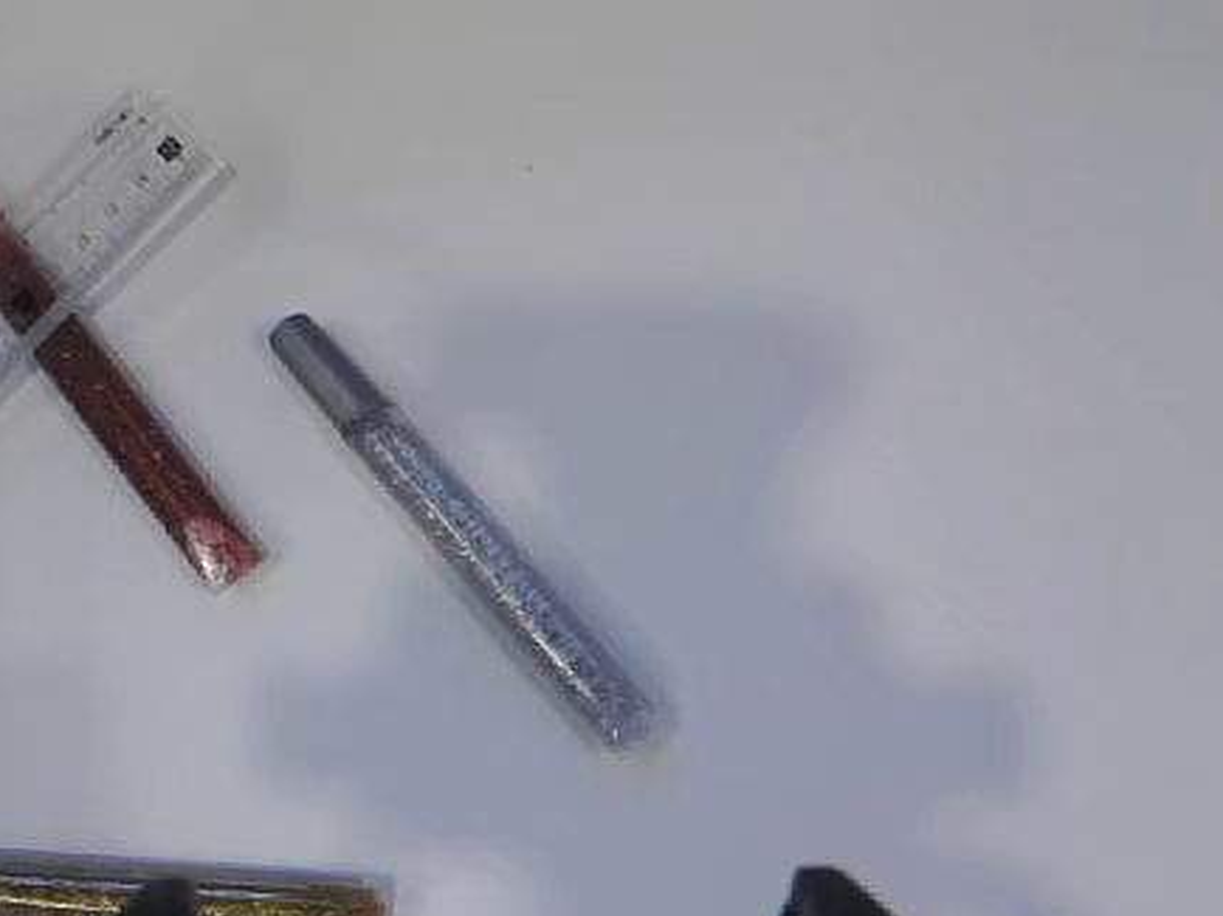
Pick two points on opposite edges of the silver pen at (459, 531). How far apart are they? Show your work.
True span: about 12.8 cm
Edge pixels: (283, 325), (640, 743)
Span in the image = sqrt((640 - 283)^2 + (743 - 325)^2) = 550 px
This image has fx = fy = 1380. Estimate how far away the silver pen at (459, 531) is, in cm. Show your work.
Depth = focal length * true span / span in the image = 1380 * 12.8 / 550 = 32.1 cm
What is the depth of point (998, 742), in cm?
30.2
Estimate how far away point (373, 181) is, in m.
0.344
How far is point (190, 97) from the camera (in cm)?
35.4
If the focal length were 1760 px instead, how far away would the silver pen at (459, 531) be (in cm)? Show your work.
Depth = focal length * true span / span in the image = 1760 * 12.8 / 550 = 41.0 cm
